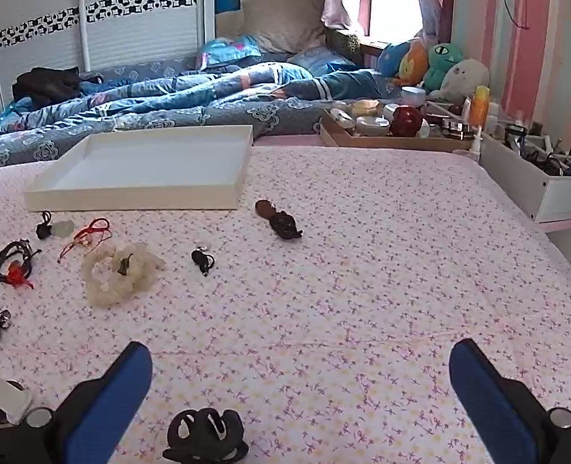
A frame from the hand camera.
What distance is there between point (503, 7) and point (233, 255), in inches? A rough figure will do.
Around 45 in.

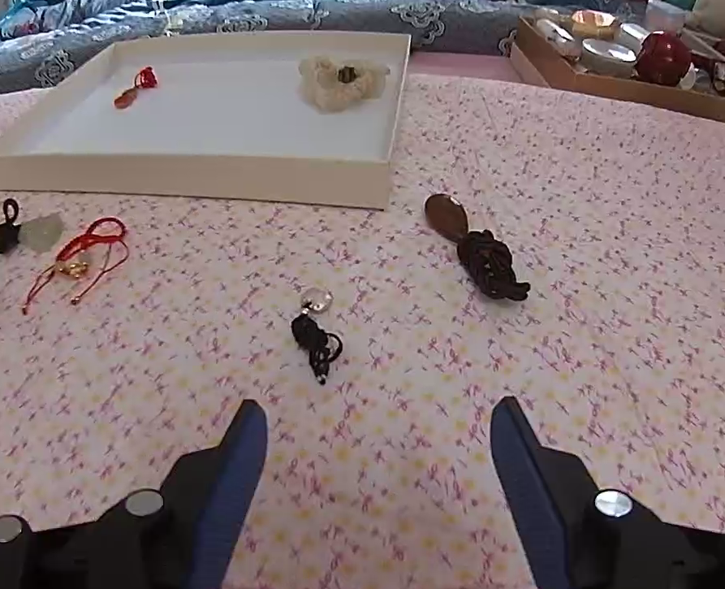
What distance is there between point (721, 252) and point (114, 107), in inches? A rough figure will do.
Around 20 in.

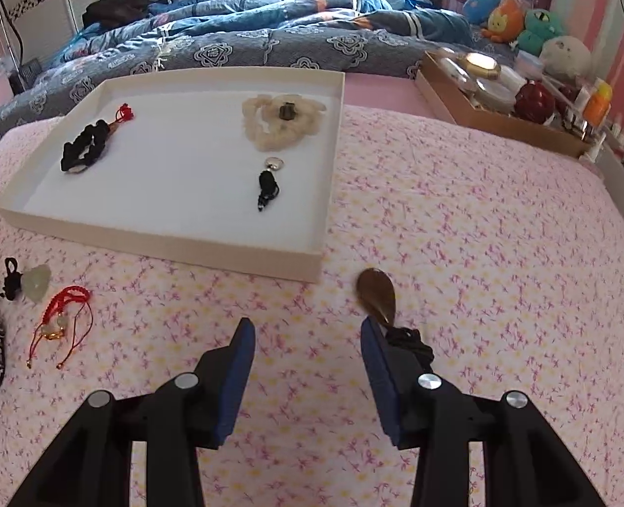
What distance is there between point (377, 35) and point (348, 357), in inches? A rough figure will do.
Around 26 in.

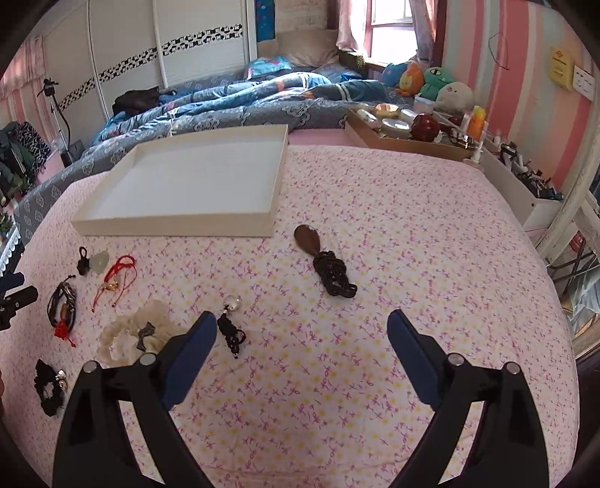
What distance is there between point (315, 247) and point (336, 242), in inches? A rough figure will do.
Around 1 in.

